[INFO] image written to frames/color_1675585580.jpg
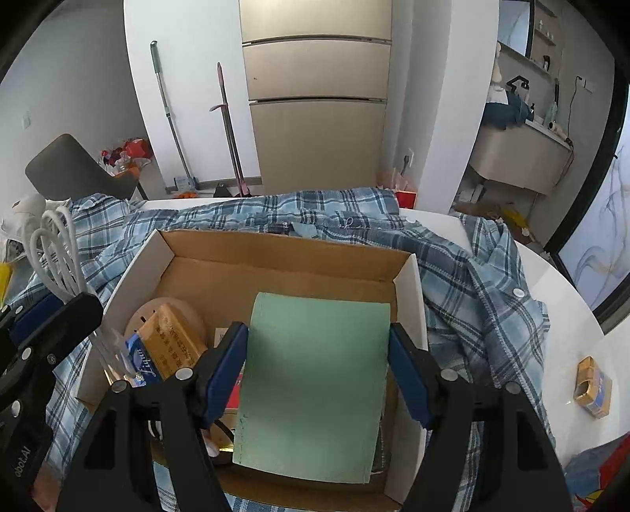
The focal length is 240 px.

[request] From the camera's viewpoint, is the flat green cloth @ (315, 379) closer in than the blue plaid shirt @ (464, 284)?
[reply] Yes.
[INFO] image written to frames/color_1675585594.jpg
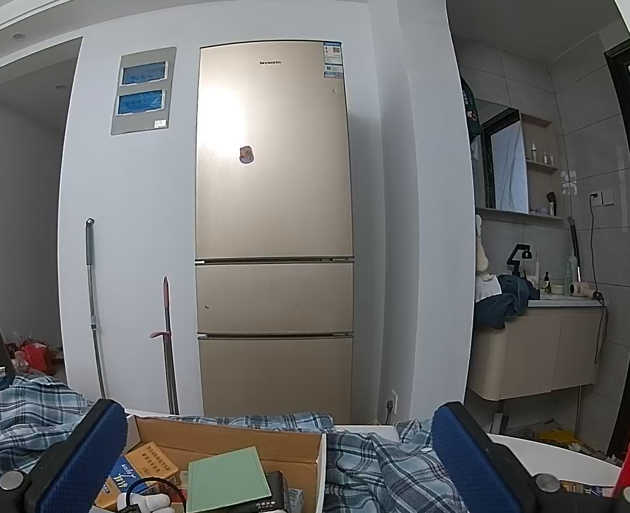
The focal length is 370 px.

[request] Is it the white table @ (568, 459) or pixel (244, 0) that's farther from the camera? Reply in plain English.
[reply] Between the white table @ (568, 459) and pixel (244, 0), the more distant from the lens is pixel (244, 0).
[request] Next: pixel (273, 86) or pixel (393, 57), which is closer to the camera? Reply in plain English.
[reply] Comparing pixel (273, 86) and pixel (393, 57), the smaller distance from the camera belongs to pixel (273, 86).
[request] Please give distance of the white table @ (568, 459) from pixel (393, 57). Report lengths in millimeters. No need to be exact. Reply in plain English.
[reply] Between the white table @ (568, 459) and pixel (393, 57), the distance is 1594 millimeters.
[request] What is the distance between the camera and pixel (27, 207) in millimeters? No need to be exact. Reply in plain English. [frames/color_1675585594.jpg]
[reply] The depth of pixel (27, 207) is 2551 millimeters.
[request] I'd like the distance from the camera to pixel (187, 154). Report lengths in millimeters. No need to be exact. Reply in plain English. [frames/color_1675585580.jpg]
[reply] The depth of pixel (187, 154) is 1384 millimeters.
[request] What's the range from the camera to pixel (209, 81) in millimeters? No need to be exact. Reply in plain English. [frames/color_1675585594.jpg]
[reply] Pixel (209, 81) has a depth from the camera of 1160 millimeters.
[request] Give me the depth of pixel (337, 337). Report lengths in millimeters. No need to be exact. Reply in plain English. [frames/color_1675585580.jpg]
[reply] Pixel (337, 337) is at a depth of 110 millimeters.
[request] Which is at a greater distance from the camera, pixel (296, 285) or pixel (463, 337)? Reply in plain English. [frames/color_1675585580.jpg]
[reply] In terms of distance to the camera, between pixel (296, 285) and pixel (463, 337) the larger belongs to pixel (296, 285).
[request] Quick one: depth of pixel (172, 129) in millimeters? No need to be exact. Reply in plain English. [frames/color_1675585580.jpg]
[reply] Pixel (172, 129) has a depth from the camera of 1206 millimeters.
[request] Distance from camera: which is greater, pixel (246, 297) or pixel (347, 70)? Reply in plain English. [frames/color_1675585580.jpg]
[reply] In terms of distance to the camera, between pixel (246, 297) and pixel (347, 70) the larger belongs to pixel (347, 70).
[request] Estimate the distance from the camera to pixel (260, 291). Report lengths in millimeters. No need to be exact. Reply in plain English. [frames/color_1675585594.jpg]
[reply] Along the camera's viewing axis, pixel (260, 291) is 1167 millimeters out.
